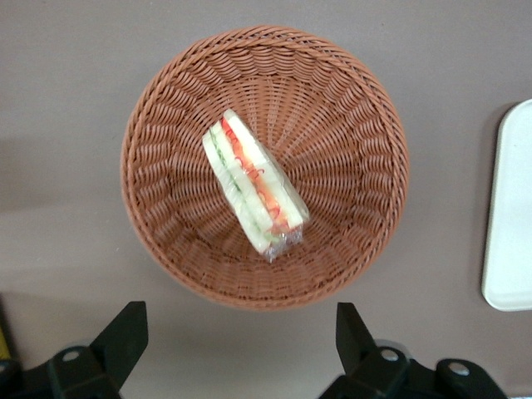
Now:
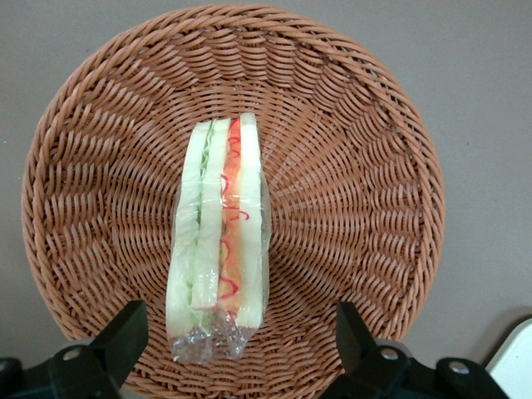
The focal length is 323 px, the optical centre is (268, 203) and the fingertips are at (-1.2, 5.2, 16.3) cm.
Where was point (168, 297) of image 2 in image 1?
[248, 235]
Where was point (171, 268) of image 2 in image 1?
[240, 221]
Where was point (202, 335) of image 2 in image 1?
[276, 243]
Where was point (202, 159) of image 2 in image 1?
[219, 156]
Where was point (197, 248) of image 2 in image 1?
[246, 203]
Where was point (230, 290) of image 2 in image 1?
[276, 213]
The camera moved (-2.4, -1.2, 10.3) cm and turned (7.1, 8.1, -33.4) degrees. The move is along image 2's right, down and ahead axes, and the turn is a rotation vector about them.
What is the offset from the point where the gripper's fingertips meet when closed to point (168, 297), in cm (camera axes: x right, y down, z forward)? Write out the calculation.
Same point in image 1: (248, 235)
Lens distortion: small
Without the rotation = (248, 235) rotated by (-7.1, -8.1, 33.4) degrees = (177, 245)
Disparity in y = 245 - 297 = -52 px
Pixels from centre = 245 - 203 = 42 px
Depth = (focal length * move down - pixels from centre * move ahead) / disparity = (323 * (-1.2) - 42 * 10.3) / (-52) = (-387.6 - 432.6) / (-52) = -820.2 / (-52) = 15.8 cm
Right of the camera = (x - centre x) * depth / focal length = (168 - 268) * 15.8 / 323 = -4.9 cm
Down from the camera = (y - centre y) * depth / focal length = (297 - 203) * 15.8 / 323 = 4.6 cm
Offset = (right, down, depth) - fingertips = (-4.9, 4.6, 15.8) - (-1.2, 5.2, 16.3) = (-3.7, -0.6, -0.5) cm
Between the fingers? maybe
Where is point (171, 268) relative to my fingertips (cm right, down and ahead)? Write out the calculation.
Same point in image 1: (240, 221)
Lens distortion: small
Without the rotation = (240, 221) rotated by (-7.1, -8.1, 33.4) degrees = (178, 228)
Disparity in y = 228 - 268 = -40 px
Pixels from centre = 228 - 203 = 25 px
Depth = (focal length * move down - pixels from centre * move ahead) / disparity = (323 * (-1.2) - 25 * 10.3) / (-40) = (-387.6 - 257.5) / (-40) = -645.1 / (-40) = 16.1 cm
Right of the camera = (x - centre x) * depth / focal length = (171 - 268) * 16.1 / 323 = -4.8 cm
Down from the camera = (y - centre y) * depth / focal length = (268 - 203) * 16.1 / 323 = 3.2 cm
Offset = (right, down, depth) - fingertips = (-4.8, 3.2, 16.1) - (-1.2, 5.2, 16.3) = (-3.6, -2.0, -0.2) cm
Between the fingers? no
